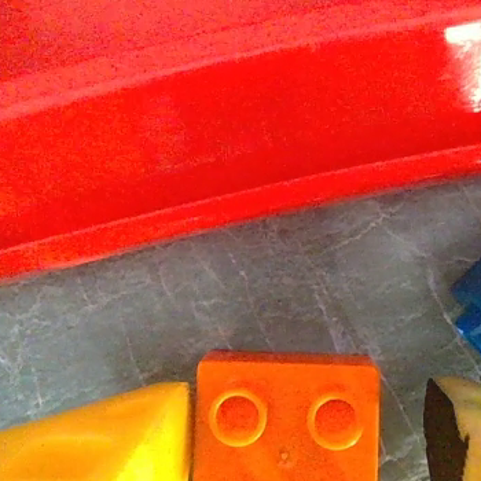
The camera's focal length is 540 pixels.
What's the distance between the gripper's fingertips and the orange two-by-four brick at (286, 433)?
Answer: 0.5 cm
